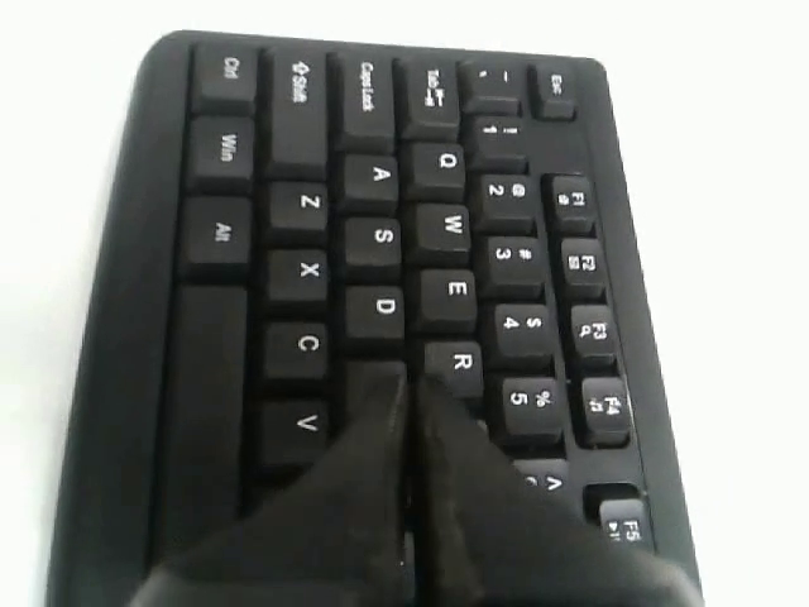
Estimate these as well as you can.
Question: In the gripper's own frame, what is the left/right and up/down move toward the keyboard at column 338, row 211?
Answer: Move 1.8 cm left and 3.3 cm up.

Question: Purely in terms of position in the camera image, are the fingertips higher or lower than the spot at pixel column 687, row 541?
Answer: The fingertips are higher in the camera image.

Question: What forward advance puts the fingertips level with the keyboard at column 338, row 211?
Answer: Close to 5.9 cm.

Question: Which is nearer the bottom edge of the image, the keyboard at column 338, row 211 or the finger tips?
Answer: The finger tips are nearer the bottom of the image than the keyboard at column 338, row 211.

